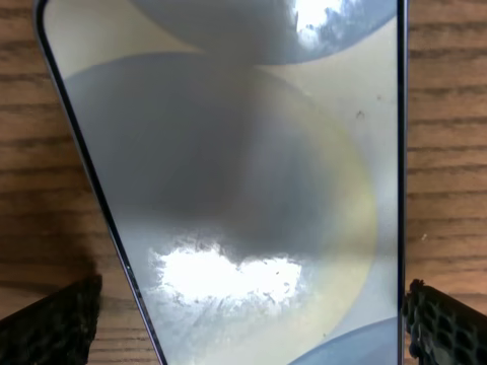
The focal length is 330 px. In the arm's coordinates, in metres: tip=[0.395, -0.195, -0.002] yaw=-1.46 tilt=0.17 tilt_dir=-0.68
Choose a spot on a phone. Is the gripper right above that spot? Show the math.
Phone: pixel (231, 96)
Where the gripper would land: (251, 300)
Error right in the image ~ -0.005 m
Error up in the image ~ 0.058 m
Image right, in the arm's axes = (cos(yaw), sin(yaw)) = (cos(-1.46), sin(-1.46)) = (0.111, -0.994)
Image up, in the arm's axes = (-sin(yaw), cos(yaw)) = (0.994, 0.111)
Move = error right * image right + error up * image up = -0.005 * (0.111, -0.994) + 0.058 * (0.994, 0.111) = (0.057, 0.011) m
New position = tip + move = (0.395, -0.195) + (0.057, 0.011) = (0.452, -0.184) m
Length of the move = sqrt(0.057**2 + 0.011**2) = 0.058 m
Lined up (within 0.02 m)? 0.058 >= 0.02, so no
